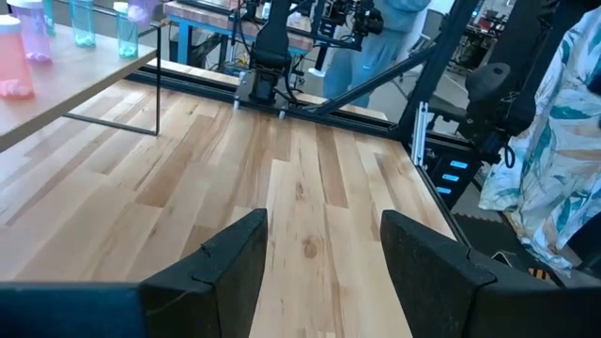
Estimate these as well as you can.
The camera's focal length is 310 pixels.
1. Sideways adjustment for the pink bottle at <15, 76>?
0.253 m left
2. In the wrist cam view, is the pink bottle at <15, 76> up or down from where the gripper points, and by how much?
0.044 m up
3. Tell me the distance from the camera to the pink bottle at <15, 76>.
0.254 m
